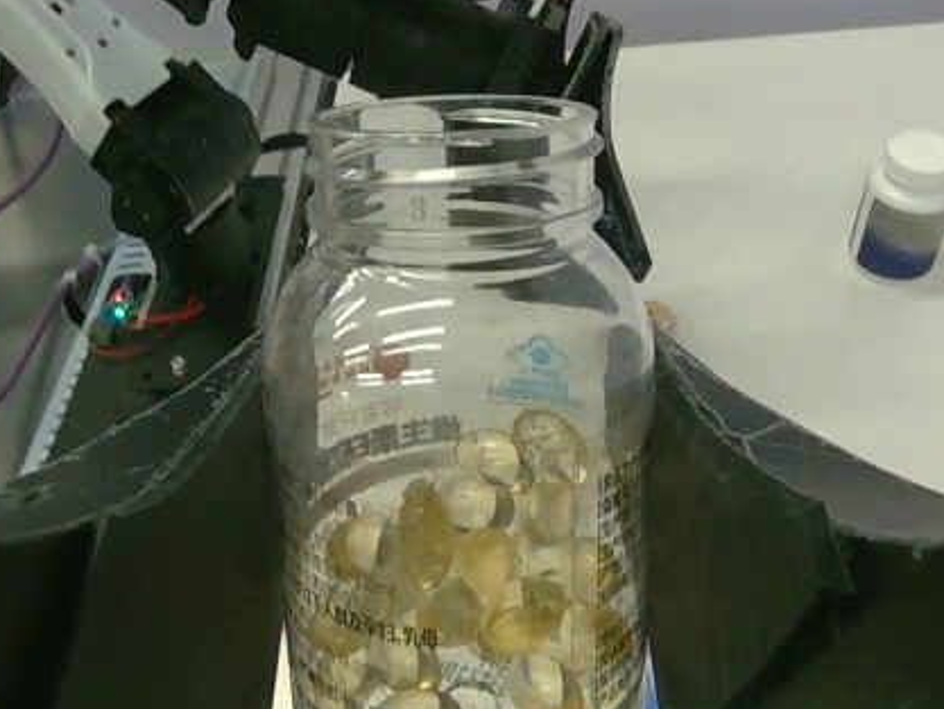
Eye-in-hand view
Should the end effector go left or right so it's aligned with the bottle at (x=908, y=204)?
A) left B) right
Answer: B)
